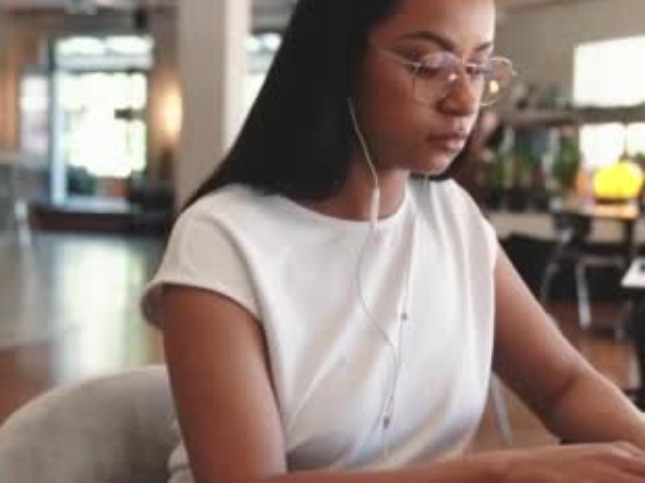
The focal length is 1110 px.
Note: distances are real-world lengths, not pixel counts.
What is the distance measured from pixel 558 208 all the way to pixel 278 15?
8.55 metres

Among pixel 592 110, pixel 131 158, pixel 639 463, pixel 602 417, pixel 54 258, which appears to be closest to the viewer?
pixel 639 463

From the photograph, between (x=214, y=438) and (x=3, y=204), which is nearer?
(x=214, y=438)

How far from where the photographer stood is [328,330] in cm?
120

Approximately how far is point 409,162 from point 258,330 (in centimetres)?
25

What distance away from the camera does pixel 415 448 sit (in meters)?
1.22

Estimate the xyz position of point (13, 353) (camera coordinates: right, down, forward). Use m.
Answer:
(-1.87, 0.68, 6.63)

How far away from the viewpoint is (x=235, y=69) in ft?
30.4

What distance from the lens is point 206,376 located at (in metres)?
1.05

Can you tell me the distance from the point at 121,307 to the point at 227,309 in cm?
761

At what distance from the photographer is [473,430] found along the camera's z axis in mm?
1296

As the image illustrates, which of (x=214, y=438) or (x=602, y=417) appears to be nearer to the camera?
(x=214, y=438)

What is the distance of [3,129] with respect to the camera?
56.3ft

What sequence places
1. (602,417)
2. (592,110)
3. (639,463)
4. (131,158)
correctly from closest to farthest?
(639,463) < (602,417) < (592,110) < (131,158)

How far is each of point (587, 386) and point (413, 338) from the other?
0.25m

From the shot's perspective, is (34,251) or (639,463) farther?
(34,251)

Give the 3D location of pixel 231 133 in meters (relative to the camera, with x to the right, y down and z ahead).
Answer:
(-0.78, -0.92, 9.37)

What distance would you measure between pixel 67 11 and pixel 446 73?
16.3 metres

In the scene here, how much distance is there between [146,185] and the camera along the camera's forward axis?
16.1 m

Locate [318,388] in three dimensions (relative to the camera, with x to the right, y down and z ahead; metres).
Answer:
(0.00, 0.16, 1.17)

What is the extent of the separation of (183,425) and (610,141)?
1171 cm

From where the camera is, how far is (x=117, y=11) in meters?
16.5

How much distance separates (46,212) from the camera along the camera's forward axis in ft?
56.7
